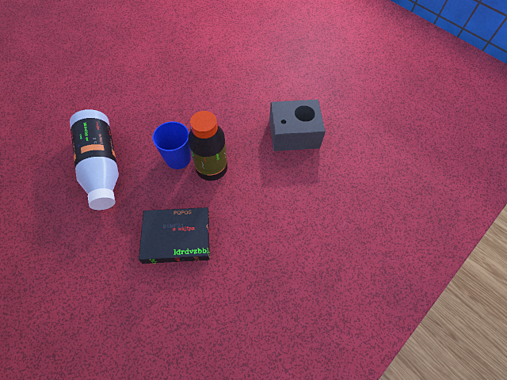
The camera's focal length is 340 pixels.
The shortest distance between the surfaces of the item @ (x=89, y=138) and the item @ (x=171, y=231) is 3.7 cm.
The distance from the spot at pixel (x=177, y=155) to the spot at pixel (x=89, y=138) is 11.4 cm.
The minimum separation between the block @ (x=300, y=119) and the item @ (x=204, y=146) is 6.9 cm.
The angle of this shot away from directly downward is 28 degrees.
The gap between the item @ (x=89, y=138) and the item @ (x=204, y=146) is 9.8 cm.
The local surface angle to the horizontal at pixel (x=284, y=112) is 0 degrees.
